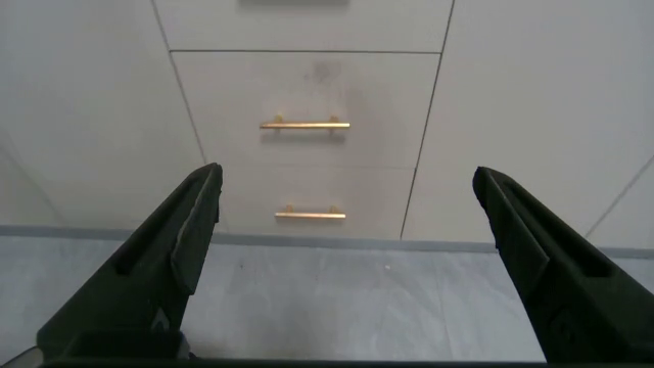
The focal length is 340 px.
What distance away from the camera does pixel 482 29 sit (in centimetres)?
44.9

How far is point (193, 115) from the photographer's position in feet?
1.87

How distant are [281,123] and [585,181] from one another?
59.9 centimetres

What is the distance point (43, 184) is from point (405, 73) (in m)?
0.80

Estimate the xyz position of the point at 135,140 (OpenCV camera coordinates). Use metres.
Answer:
(-0.354, -0.083, 0.618)

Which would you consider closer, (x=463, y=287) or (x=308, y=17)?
(x=308, y=17)

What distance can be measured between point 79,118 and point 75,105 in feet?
0.09

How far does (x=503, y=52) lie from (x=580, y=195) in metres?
0.40

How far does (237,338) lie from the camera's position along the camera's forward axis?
740 mm

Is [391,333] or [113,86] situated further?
[391,333]

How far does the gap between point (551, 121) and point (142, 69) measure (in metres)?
0.67

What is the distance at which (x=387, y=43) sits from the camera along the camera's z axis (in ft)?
1.54

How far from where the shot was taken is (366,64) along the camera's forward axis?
49.3cm

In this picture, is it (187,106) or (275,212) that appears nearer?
(187,106)

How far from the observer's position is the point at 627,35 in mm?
445

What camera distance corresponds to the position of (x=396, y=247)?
857 mm

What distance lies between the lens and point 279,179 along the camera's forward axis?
66.9 centimetres

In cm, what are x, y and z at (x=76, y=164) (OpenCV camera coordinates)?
(-51.1, -4.3, 67.6)

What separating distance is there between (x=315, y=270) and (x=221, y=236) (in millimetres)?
269

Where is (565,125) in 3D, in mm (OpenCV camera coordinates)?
(404, -101, 555)

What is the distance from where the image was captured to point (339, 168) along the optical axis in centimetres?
64.0
